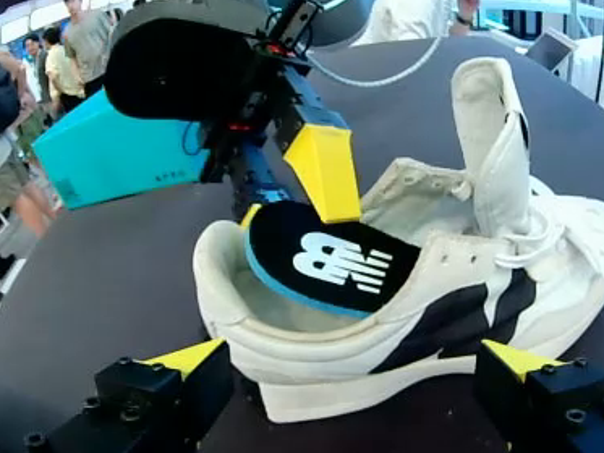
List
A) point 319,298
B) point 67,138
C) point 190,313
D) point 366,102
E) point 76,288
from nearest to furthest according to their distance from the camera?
1. point 319,298
2. point 190,313
3. point 76,288
4. point 67,138
5. point 366,102

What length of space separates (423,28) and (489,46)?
10.89 inches

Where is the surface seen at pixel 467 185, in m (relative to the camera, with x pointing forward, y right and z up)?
(0.162, 0.085, 0.021)

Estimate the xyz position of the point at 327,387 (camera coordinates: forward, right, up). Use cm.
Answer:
(17.8, 1.2, -9.1)

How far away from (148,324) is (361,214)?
22.1 centimetres

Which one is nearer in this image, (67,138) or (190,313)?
(190,313)

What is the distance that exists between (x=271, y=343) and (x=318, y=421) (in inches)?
3.28

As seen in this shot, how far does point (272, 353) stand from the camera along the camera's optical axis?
0.148 m

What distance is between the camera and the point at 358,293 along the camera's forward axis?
0.447 ft

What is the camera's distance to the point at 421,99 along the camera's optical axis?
0.500m

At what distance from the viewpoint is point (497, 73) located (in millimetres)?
112

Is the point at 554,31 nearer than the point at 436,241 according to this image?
No

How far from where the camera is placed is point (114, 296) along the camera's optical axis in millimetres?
320

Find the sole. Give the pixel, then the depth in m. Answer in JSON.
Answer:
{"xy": [355, 377], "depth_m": 0.160}

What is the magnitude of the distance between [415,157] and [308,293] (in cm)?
30.0

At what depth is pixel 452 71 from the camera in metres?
0.581

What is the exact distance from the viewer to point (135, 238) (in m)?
0.391

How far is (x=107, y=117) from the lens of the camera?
39.2cm
